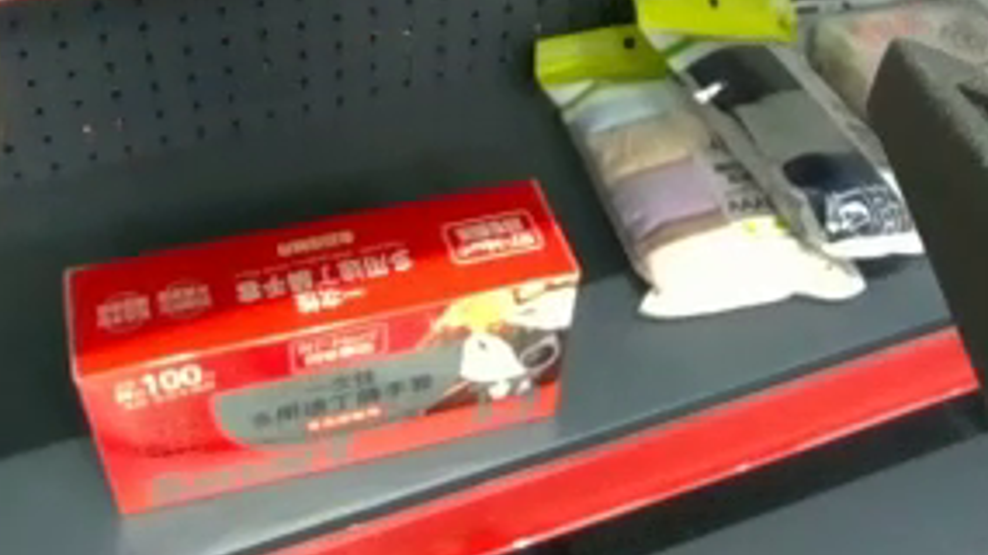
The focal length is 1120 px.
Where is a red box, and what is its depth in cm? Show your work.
Position in the image: (303, 348)
Endpoints: (82, 394), (575, 295)
Size in the image = sqrt((575 - 82)**2 + (394 - 295)**2) = 503 px
True size ~ 22.8 cm
Depth = focal length * true size / size in the image = 1120 * 22.8 / 503 = 50.8 cm
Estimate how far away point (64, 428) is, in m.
0.60
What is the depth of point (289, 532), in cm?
54.5
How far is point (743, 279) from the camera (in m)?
0.63
